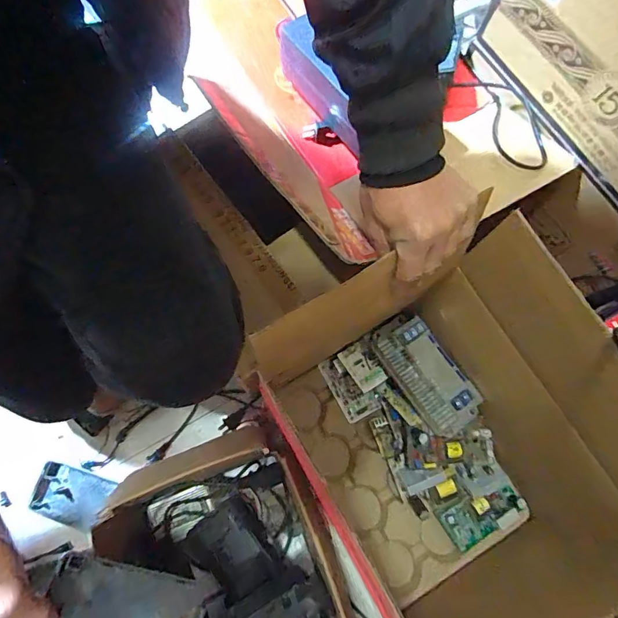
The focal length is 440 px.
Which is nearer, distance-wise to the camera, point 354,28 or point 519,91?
point 354,28

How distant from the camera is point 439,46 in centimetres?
32.8

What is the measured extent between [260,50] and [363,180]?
0.367 m

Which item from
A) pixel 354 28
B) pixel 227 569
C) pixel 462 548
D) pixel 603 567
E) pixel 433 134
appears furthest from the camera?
pixel 462 548

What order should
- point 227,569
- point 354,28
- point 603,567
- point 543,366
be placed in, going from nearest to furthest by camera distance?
point 354,28 < point 543,366 < point 603,567 < point 227,569

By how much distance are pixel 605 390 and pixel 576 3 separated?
15.74 inches

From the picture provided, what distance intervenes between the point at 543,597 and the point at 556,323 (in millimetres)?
411

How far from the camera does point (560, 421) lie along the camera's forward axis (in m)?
0.525

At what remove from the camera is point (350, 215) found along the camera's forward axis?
0.556 meters

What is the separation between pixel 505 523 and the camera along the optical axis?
700mm

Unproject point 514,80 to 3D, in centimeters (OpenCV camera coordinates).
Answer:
(26.6, -30.2, 59.2)

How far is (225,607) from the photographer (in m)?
0.595

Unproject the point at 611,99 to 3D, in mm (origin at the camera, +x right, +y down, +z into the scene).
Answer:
(325, -228, 498)

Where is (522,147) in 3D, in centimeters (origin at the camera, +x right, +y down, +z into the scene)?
(27.8, -21.5, 59.9)

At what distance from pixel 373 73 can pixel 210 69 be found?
35.2 cm

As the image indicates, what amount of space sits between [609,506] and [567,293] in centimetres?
26.5

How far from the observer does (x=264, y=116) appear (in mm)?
582

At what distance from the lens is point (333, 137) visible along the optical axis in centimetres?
60.0

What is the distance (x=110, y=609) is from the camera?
1.385 ft

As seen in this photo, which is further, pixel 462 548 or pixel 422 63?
pixel 462 548

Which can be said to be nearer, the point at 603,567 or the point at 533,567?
the point at 603,567

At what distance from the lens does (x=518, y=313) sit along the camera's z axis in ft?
1.593

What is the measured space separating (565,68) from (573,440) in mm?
423
